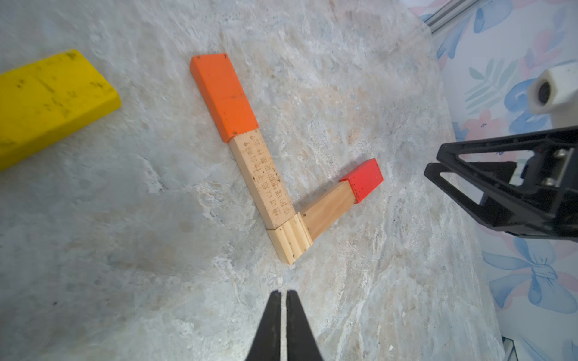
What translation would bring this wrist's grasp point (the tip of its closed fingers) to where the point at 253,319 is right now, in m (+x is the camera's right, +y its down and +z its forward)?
(-0.025, 0.047, 0.060)

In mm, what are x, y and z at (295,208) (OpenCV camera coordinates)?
(10, 23, 193)

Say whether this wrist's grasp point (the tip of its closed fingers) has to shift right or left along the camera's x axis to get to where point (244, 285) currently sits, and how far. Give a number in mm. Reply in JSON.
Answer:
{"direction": "left", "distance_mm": 31}

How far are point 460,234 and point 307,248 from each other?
1.305 feet

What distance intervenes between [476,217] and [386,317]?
5.64 inches

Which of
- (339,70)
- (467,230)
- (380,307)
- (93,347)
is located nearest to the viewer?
(93,347)

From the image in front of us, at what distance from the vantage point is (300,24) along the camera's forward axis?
0.237m

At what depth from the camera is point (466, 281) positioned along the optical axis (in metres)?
0.378

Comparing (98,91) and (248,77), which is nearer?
(98,91)

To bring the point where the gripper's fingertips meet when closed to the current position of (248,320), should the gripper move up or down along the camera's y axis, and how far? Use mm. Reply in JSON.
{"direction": "down", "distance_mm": 46}

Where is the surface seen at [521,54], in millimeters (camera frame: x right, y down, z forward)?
(490, -250, 419)

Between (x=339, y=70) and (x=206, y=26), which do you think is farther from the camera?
(x=339, y=70)

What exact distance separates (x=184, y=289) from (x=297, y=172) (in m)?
0.128

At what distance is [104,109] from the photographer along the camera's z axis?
0.388 ft

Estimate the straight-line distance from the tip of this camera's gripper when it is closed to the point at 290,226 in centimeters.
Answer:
7.6

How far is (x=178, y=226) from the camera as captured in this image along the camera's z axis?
138mm

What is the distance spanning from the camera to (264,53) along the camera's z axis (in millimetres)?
202

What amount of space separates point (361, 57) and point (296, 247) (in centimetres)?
28.0

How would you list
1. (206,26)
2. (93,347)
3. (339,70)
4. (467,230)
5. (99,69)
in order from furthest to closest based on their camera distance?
(467,230) > (339,70) > (206,26) > (99,69) > (93,347)

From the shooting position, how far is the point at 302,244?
0.569ft

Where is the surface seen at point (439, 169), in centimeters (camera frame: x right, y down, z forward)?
(18.1, -1.5, 23.6)

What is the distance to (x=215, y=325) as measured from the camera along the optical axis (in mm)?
140

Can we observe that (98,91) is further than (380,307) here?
No

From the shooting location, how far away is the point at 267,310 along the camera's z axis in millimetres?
80

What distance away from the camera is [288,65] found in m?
0.217

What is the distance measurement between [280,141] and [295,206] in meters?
0.060

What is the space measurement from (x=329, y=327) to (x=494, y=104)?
583 millimetres
